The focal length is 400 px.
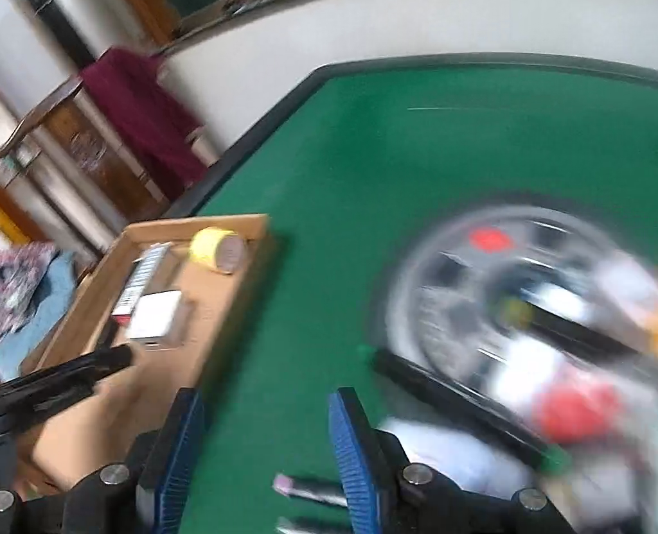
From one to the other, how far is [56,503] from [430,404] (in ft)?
0.66

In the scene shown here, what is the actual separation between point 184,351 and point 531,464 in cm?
26.9

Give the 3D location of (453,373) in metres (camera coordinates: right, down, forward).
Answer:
(0.078, 0.063, 0.230)

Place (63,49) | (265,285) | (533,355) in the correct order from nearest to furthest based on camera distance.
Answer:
(533,355), (265,285), (63,49)

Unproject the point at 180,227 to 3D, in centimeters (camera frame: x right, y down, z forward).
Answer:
(-15.1, -4.3, 38.8)

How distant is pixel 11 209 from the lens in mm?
1363

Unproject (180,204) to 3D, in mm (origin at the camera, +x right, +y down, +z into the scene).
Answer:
(-196, -87, 504)

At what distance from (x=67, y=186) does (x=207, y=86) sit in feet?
2.67

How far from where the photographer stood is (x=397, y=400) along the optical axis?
23.2 cm

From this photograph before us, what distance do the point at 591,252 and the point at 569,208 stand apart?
0.05 meters

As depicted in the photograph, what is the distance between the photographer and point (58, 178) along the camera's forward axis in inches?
59.48

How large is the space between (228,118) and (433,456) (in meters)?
1.91

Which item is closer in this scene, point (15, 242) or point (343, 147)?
point (343, 147)

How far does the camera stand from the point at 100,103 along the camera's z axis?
874mm

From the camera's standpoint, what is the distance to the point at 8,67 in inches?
46.86

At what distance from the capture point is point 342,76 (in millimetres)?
639

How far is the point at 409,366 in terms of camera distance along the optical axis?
23.7 cm

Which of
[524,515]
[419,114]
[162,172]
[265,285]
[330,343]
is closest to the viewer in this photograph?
[524,515]

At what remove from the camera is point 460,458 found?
0.17 meters

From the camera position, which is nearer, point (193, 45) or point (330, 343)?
point (330, 343)

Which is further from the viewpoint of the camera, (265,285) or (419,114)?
(419,114)

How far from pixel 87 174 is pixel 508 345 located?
3.448 feet

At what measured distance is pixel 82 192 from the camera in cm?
158.6
